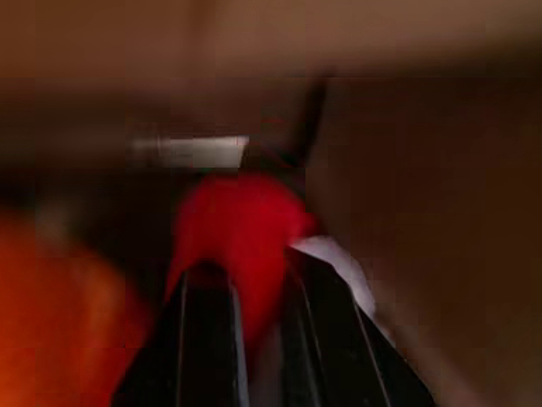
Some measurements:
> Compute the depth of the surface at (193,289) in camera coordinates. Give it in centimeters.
That's 8 centimeters.
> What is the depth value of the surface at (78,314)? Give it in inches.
It's roughly 4 inches from the lens.
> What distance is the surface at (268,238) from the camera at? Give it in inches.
It's 4 inches away.
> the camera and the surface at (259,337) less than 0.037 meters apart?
No
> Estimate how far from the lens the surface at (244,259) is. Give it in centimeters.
It's 9 centimeters away.
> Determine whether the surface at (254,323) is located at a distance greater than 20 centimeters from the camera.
No
